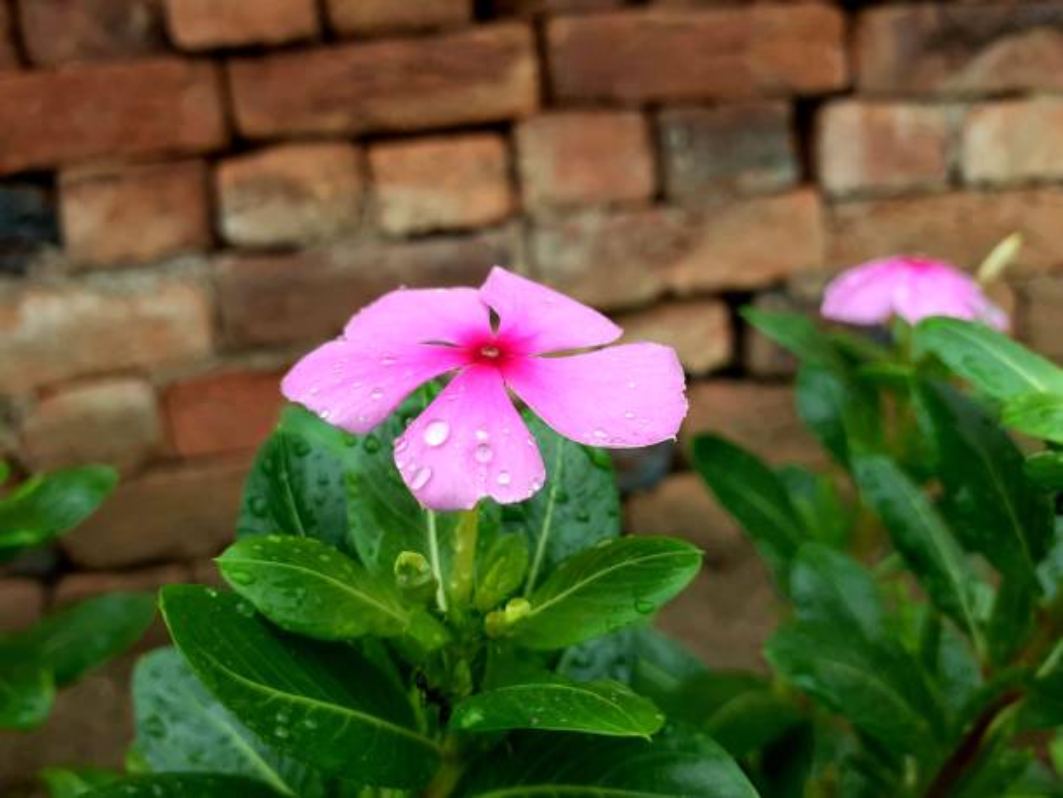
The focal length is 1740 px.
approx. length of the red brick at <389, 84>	0.22m.
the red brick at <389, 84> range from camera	1.26m.
